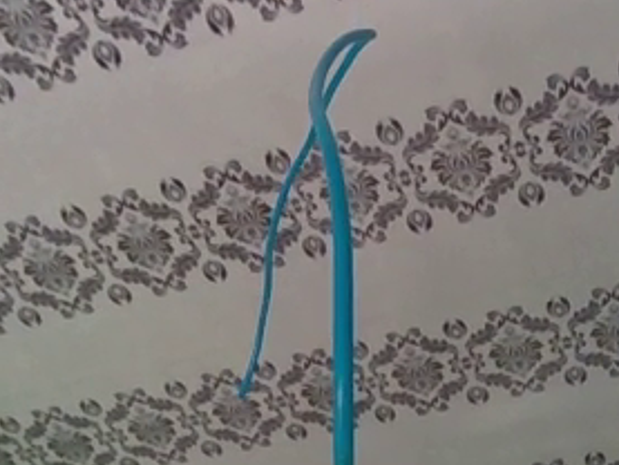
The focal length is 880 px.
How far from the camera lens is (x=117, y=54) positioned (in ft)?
1.409

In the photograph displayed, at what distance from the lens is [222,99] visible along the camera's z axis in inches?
17.26

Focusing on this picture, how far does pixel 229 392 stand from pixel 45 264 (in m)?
0.137

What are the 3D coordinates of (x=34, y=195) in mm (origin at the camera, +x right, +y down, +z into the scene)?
(-148, -20, 479)

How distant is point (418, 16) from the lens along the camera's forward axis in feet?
1.332

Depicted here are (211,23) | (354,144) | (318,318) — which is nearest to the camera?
(211,23)

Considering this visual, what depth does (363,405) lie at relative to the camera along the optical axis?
1.803ft

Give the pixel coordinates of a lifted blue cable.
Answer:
(338, 276)

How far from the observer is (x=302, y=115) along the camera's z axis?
439mm

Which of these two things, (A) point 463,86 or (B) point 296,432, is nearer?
(A) point 463,86

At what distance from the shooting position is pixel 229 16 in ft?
1.357

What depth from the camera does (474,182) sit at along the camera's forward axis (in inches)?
17.84

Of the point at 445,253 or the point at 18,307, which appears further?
the point at 18,307

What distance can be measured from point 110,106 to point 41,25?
50mm

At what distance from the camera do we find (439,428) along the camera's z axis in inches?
21.85

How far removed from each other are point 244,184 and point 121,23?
102mm

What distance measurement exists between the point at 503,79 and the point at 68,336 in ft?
0.976

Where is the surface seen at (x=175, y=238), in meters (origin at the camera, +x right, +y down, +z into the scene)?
(-0.073, 0.003, 0.488)
